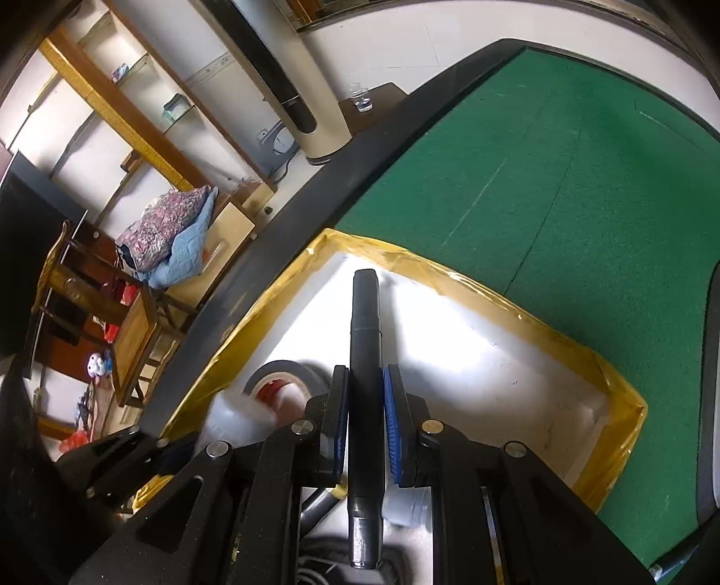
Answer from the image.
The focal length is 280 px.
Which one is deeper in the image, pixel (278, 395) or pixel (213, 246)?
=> pixel (213, 246)
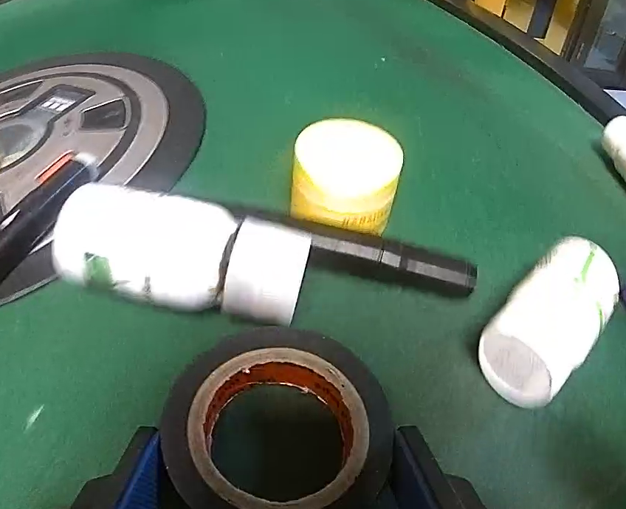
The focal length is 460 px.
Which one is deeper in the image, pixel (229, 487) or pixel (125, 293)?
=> pixel (125, 293)
